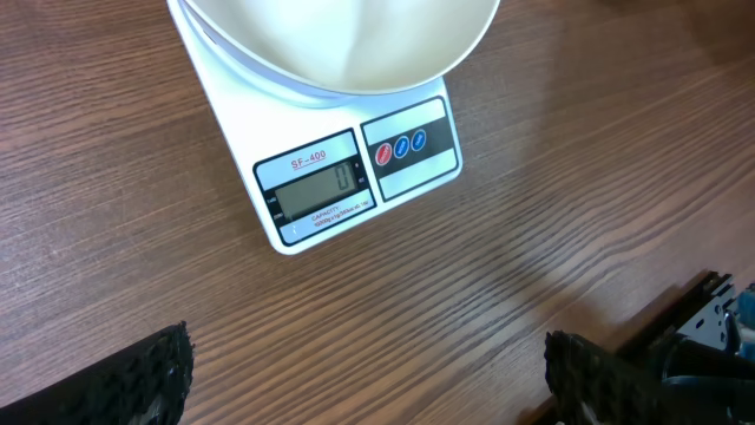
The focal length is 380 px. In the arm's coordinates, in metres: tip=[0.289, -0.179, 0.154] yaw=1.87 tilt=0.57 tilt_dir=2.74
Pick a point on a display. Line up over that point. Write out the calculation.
Display: pixel (313, 190)
Going straight down, the gripper lands at: (278, 257)
Error right in the image ≈ 0.019 m
Error up in the image ≈ 0.044 m
Image right, in the arm's axes = (cos(yaw), sin(yaw)) = (cos(1.87), sin(1.87)) = (-0.295, 0.956)
Image up, in the arm's axes = (-sin(yaw), cos(yaw)) = (-0.956, -0.295)
Move = error right × image right + error up × image up = 0.019 × (-0.295, 0.956) + 0.044 × (-0.956, -0.295) = (-0.048, 0.005) m
Target = tip + move = (0.289, -0.179) + (-0.048, 0.005) = (0.241, -0.174) m
Distance to move = √((-0.048)² + 0.005²) = 0.048 m
Lined up before the move (within 0.02 m)? 0.048 ≥ 0.02, so no
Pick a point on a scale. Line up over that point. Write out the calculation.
Scale: pixel (339, 157)
Going straight down, the gripper lands at: (278, 257)
Error right in the image ≈ 0.035 m
Error up in the image ≈ 0.066 m
Image right, in the arm's axes = (cos(yaw), sin(yaw)) = (cos(1.87), sin(1.87)) = (-0.295, 0.956)
Image up, in the arm's axes = (-sin(yaw), cos(yaw)) = (-0.956, -0.295)
Move = error right × image right + error up × image up = 0.035 × (-0.295, 0.956) + 0.066 × (-0.956, -0.295) = (-0.073, 0.014) m
Target = tip + move = (0.289, -0.179) + (-0.073, 0.014) = (0.216, -0.165) m
Distance to move = √((-0.073)² + 0.014²) = 0.074 m
Lined up before the move (within 0.02 m)? 0.074 ≥ 0.02, so no
